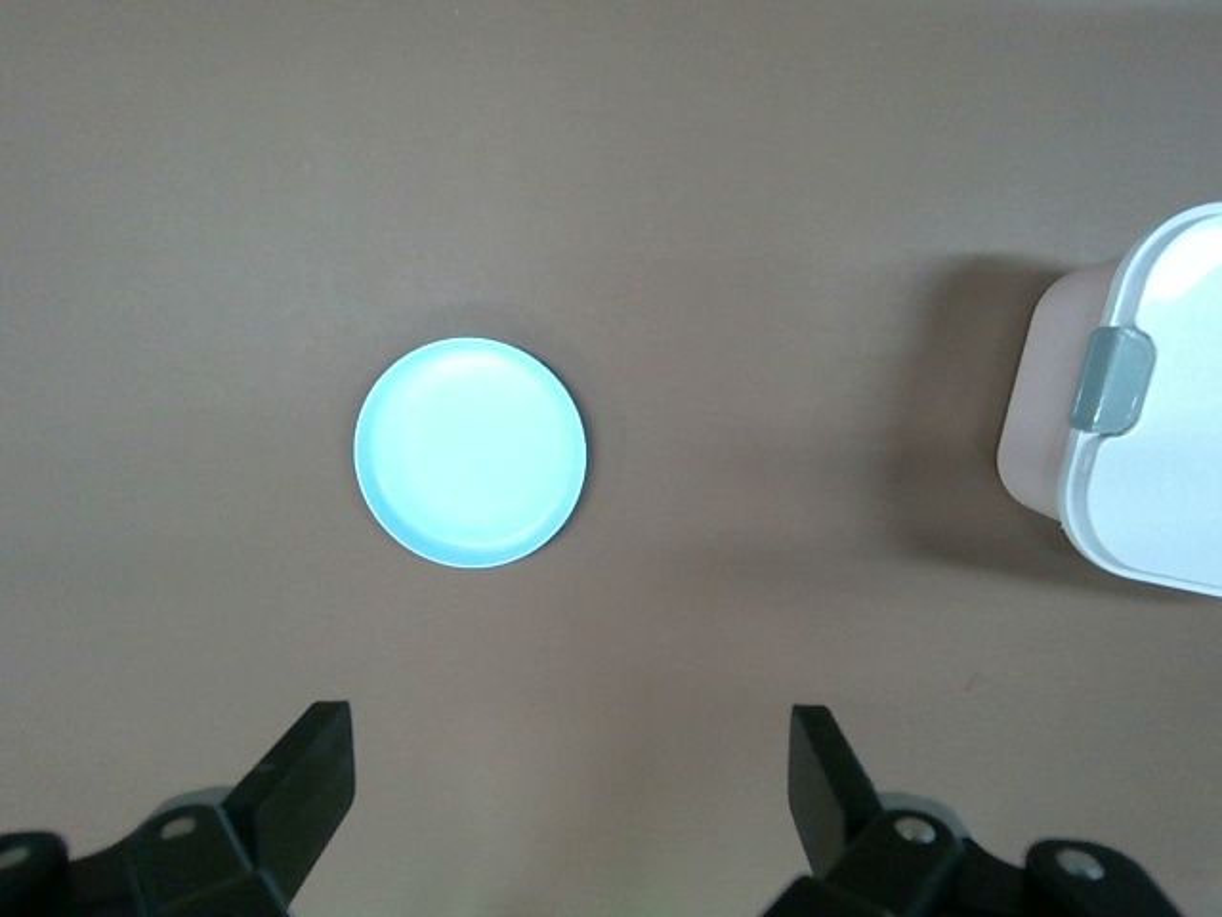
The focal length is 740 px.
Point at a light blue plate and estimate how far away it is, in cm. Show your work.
Location: (468, 428)
Opposite edges: (356, 452), (585, 452)
Span in the image = 585 - 356 = 229 px
Physical span ≈ 18.4 cm
Distance from the camera = focal length * physical span / span in the image = 740 * 18.4 / 229 = 59.5 cm
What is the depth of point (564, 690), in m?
0.640
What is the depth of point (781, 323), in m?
0.597
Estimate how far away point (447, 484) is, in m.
0.609
